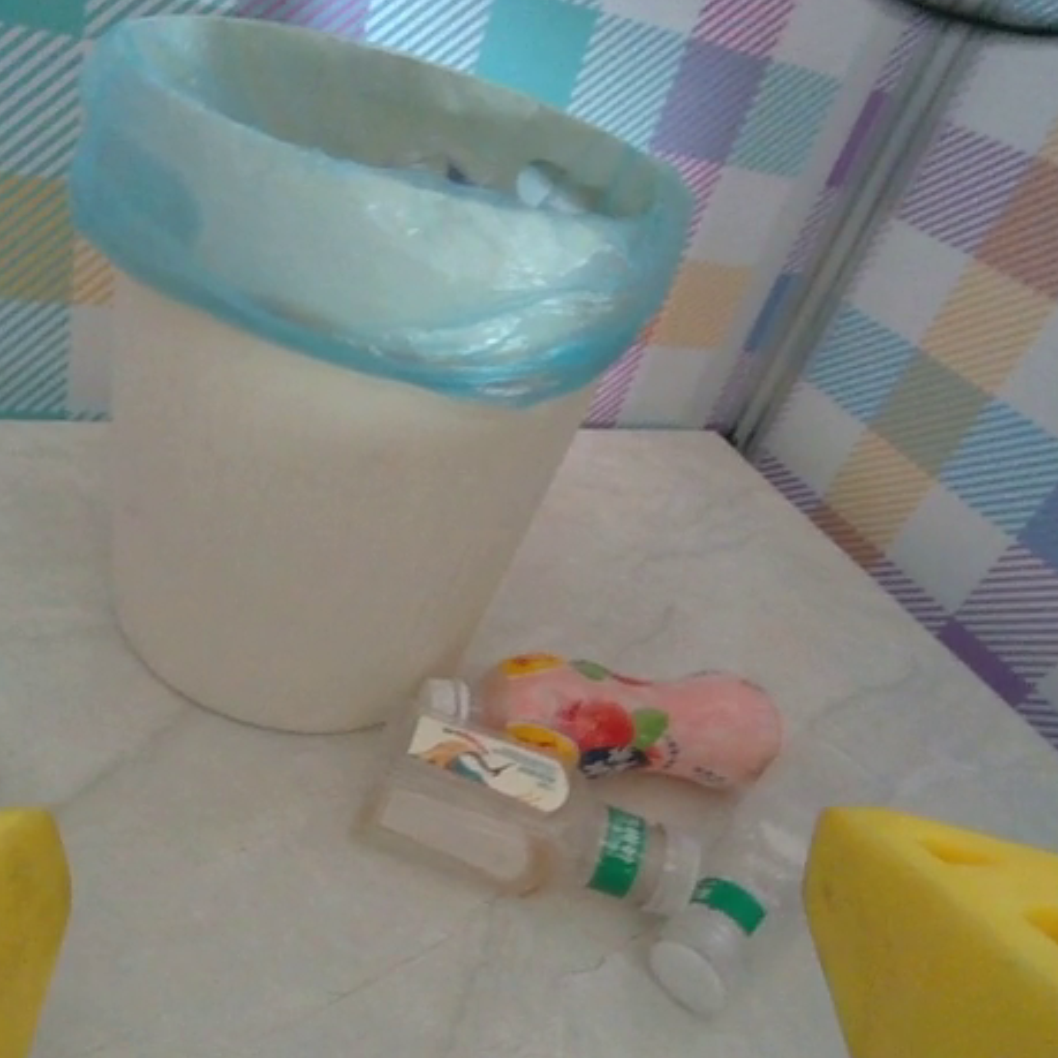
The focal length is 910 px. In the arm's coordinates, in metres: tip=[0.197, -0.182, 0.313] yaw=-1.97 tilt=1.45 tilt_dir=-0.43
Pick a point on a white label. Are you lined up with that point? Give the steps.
White label: at (522, 775)
Going straight down, the gripper lands: below the image
Offset right in the image ≈ 0.111 m
Offset up in the image ≈ 0.231 m
Image right, in the arm's axes = (cos(yaw), sin(yaw)) = (cos(-1.97), sin(-1.97)) = (-0.389, -0.921)
Image up, in the arm's axes = (-sin(yaw), cos(yaw)) = (0.921, -0.389)
Move = offset right · image right + offset up · image up = 0.111 · (-0.389, -0.921) + 0.231 · (0.921, -0.389) = (0.170, -0.192) m
Target = tip + move = (0.197, -0.182) + (0.170, -0.192) = (0.367, -0.374) m
Length of the move = √(0.170² + (-0.192)²) = 0.256 m
Lined up (within 0.02 m)? 0.256 ≥ 0.02, so no
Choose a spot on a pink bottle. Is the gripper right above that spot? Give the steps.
Pink bottle: at (706, 729)
Going straight down, the gripper lands: below the image
Offset right in the image ≈ 0.222 m
Offset up in the image ≈ 0.289 m
Image right, in the arm's axes = (cos(yaw), sin(yaw)) = (cos(-1.97), sin(-1.97)) = (-0.389, -0.921)
Image up, in the arm's axes = (-sin(yaw), cos(yaw)) = (0.921, -0.389)
Move = offset right · image right + offset up · image up = 0.222 · (-0.389, -0.921) + 0.289 · (0.921, -0.389) = (0.180, -0.317) m
Target = tip + move = (0.197, -0.182) + (0.180, -0.317) = (0.377, -0.499) m
Length of the move = √(0.180² + (-0.317)²) = 0.365 m
Lined up (within 0.02 m)? 0.365 ≥ 0.02, so no
